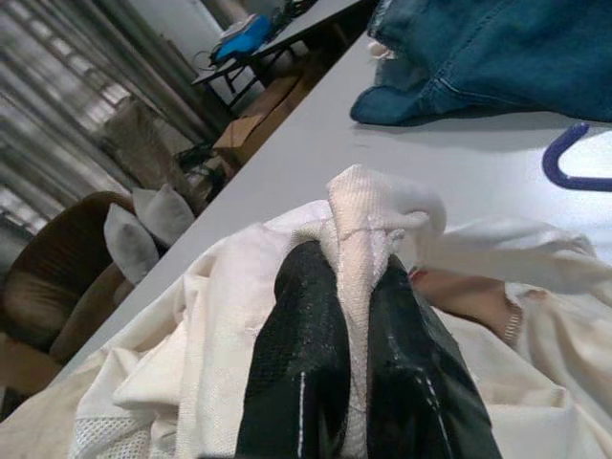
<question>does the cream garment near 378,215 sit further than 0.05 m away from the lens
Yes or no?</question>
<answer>yes</answer>
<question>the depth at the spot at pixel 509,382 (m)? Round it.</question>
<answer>Looks like 0.18 m.</answer>
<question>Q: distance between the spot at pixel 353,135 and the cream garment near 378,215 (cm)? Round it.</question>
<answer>The distance is about 47 cm.</answer>
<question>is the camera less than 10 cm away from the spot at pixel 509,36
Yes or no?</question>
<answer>no</answer>
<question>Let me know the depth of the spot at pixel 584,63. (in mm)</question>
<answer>It's about 285 mm away.</answer>
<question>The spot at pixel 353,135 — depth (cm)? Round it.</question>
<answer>53 cm from the camera.</answer>
